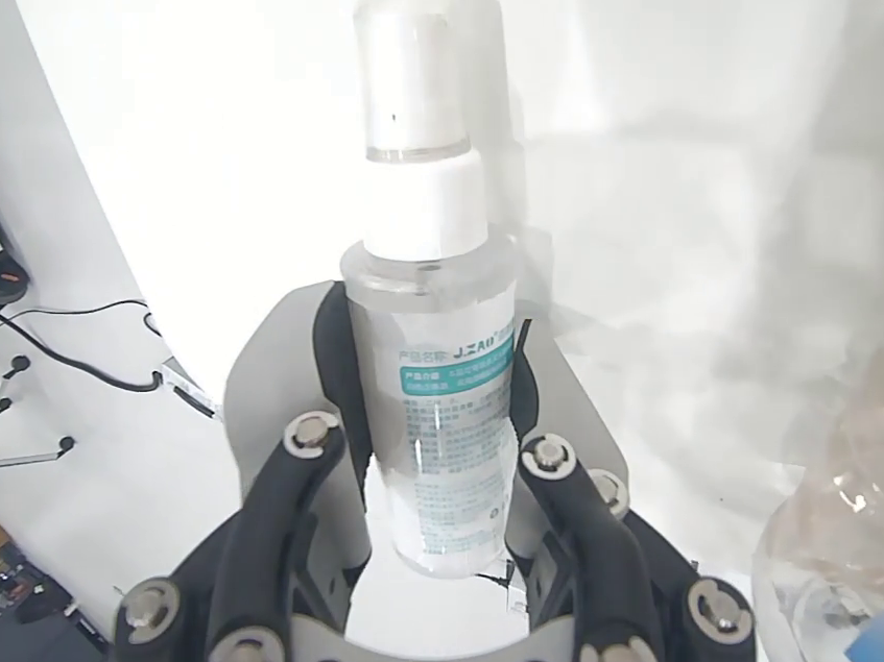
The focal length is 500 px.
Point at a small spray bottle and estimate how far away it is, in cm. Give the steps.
Position in the image: (430, 285)
Edge pixels: (344, 282), (514, 281)
Span in the image = √((514 − 344)² + (282 − 281)²) = 170 px
Real span ≈ 3.6 cm
Distance from the camera = focal length × real span / span in the image = 500 × 3.6 / 170 = 10.6 cm
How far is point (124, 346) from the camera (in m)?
1.50
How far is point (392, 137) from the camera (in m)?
0.09
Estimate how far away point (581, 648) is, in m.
0.06
